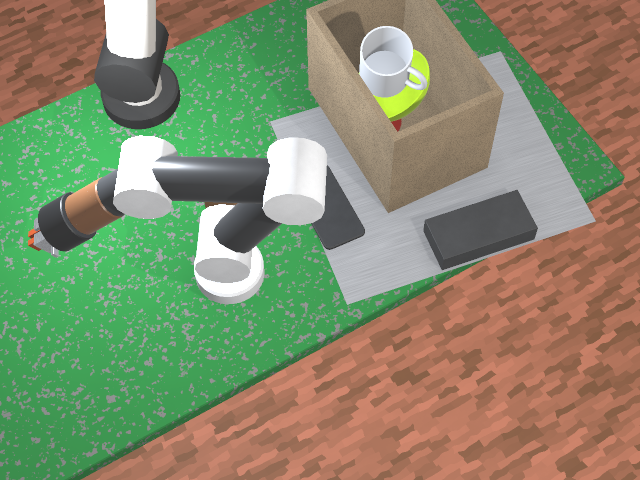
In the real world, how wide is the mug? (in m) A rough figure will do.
0.1 meters
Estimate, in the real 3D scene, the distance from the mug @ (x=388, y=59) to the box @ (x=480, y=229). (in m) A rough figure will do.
0.3 meters
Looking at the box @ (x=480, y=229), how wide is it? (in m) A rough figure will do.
0.1 meters
